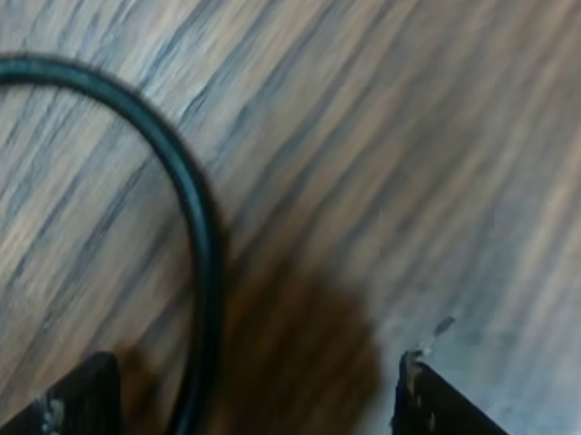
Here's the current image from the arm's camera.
Tell me the distance from the viewpoint to the spot at x=479, y=207. -> 10.7 centimeters
What's the distance from my viewpoint to the spot at x=132, y=342? -> 10.4 centimeters
How far off is the spot at x=92, y=169 from whoever took this picture? -> 10.2 centimeters
i need the depth for the spot at x=241, y=169 -> 10.3 centimeters
How far is the spot at x=259, y=378 from where the picture was taken? -> 10.6 centimeters
How far from the camera would you say the spot at x=330, y=310 is? -> 10.6 centimeters
